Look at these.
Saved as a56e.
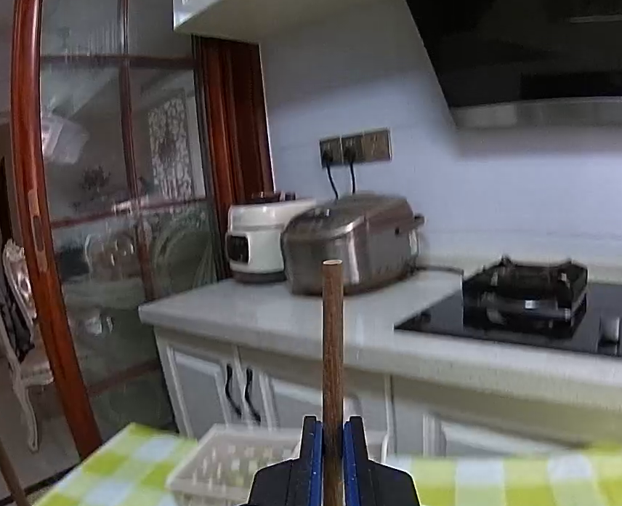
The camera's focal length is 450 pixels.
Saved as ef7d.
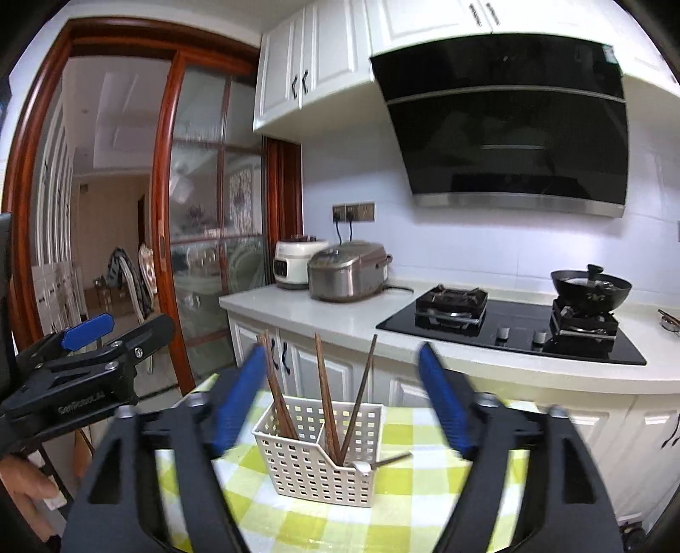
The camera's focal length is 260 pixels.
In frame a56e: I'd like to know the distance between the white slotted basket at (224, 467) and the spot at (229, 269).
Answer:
1.287 m
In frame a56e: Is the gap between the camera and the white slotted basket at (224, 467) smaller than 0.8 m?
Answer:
yep
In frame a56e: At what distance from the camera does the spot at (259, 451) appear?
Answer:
0.340 m
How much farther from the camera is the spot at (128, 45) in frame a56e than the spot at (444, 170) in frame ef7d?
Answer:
0.431 m
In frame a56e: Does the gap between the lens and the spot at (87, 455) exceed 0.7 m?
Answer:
yep
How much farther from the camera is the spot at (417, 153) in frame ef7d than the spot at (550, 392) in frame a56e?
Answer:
0.384 m
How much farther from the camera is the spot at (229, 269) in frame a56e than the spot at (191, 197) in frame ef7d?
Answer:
0.508 m
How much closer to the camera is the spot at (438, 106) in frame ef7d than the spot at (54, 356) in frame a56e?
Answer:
0.394 m
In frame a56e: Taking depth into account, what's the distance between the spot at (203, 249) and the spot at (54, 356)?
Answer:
0.661 m
